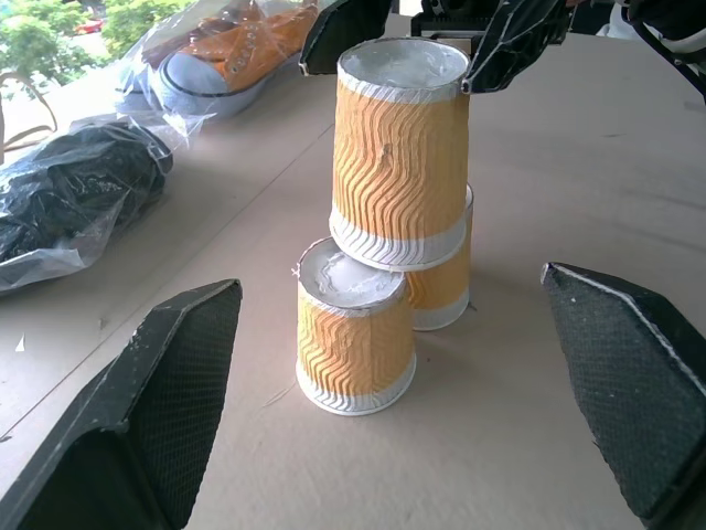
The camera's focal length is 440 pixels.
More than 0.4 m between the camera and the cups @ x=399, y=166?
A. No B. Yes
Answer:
A
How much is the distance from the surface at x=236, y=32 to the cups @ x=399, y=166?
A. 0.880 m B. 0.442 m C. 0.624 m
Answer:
B
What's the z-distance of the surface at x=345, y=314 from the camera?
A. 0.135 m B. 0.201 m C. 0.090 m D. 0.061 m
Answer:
B
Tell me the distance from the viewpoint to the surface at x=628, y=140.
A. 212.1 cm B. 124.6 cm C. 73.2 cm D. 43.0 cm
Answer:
D
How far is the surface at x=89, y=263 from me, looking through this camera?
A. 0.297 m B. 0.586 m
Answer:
A
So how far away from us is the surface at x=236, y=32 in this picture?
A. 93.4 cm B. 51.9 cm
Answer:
B
